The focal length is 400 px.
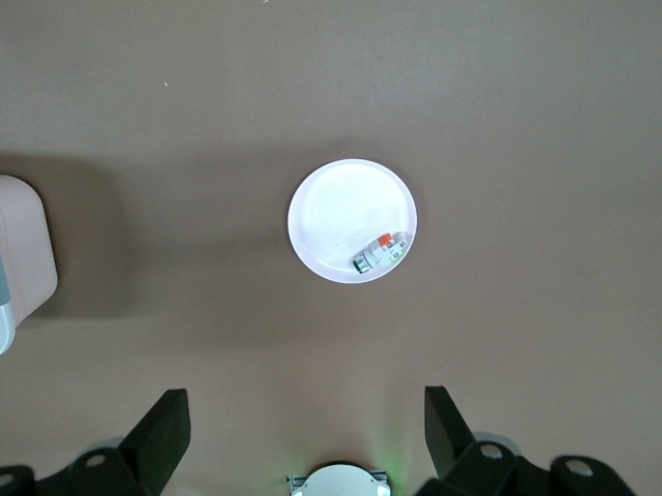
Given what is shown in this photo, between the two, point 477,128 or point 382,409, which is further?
point 382,409

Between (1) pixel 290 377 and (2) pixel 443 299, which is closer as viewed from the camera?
(2) pixel 443 299

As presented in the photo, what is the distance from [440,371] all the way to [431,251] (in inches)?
8.63

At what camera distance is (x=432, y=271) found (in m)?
0.62

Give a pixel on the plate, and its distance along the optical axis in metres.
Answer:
[336,217], 0.585 metres

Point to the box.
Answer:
(21, 249)

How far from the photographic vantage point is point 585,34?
20.27 inches

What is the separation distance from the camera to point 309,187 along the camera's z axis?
566 millimetres

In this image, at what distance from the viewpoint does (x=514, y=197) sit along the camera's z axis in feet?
1.92

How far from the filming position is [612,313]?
2.128 ft

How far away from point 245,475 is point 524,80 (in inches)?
31.97

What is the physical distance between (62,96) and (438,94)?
1.652 feet

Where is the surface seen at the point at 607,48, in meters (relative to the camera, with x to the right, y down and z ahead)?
(0.360, -0.265, 0.520)

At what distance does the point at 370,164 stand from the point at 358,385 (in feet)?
1.24

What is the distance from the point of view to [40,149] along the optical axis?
55.2cm

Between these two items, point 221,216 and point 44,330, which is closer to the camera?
point 221,216

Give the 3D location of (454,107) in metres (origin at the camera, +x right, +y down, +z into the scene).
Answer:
(0.165, -0.193, 0.542)

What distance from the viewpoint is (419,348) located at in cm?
66.5

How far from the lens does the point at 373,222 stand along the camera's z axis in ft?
1.93
